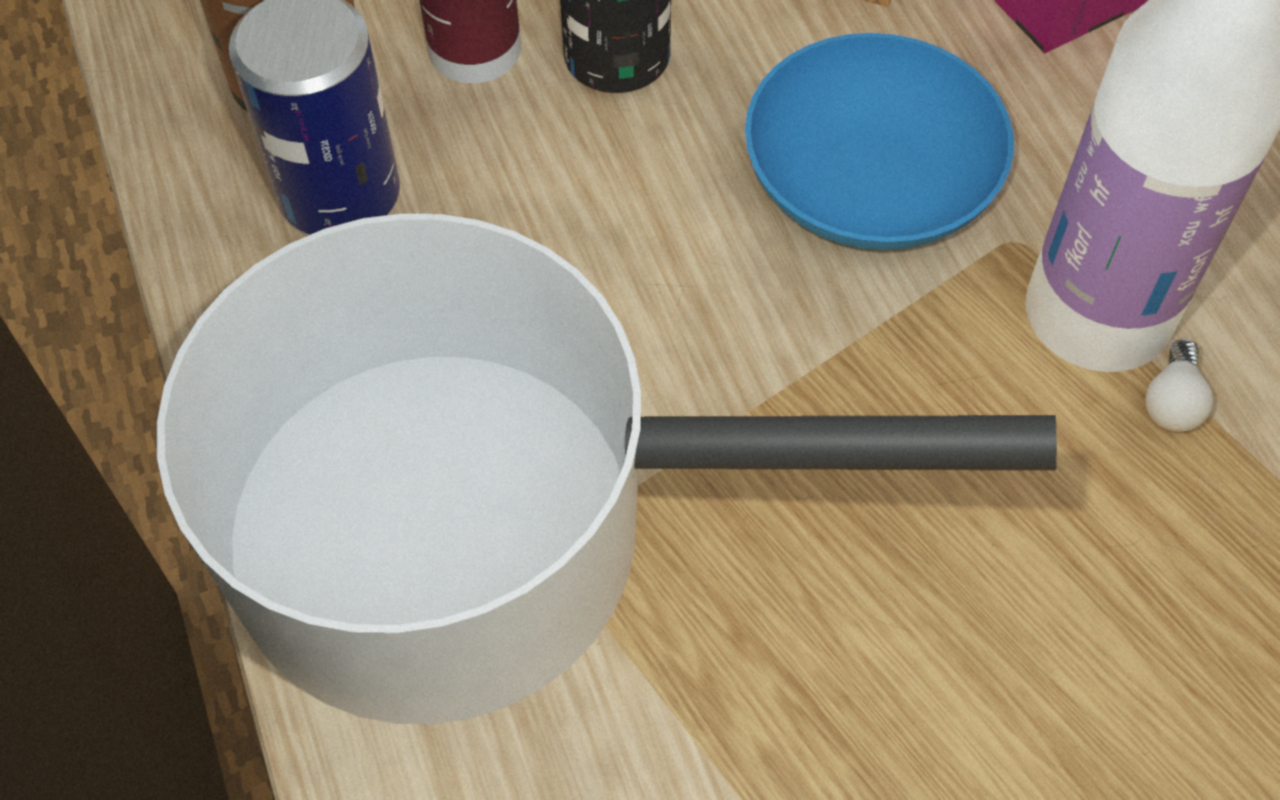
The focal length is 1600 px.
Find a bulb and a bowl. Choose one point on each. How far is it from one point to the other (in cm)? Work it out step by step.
Bulb: at (1180, 390), depth ≈ 76.5 cm
Bowl: at (879, 140), depth ≈ 87.7 cm
Gap across the image ≈ 18.7 cm
Depth gap = 87.7 - 76.5 = 11.2 cm
Total distance = √(gap across the image² + depth gap²) = √(18.7² + 11.2²) = 21.8 cm
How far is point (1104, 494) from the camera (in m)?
0.771
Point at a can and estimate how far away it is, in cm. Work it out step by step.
Pixel: (316, 111)
Edges: (253, 126), (381, 94)
Size in the image = √((381 - 253)² + (126 - 94)²) = 132 px
Actual size ≈ 6.4 cm
Distance = focal length × actual size / size in the image = 1600 × 6.4 / 132 = 77.6 cm
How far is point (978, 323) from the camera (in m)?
0.821
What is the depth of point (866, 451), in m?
0.638
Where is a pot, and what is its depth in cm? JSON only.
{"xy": [455, 461], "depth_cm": 77.8}
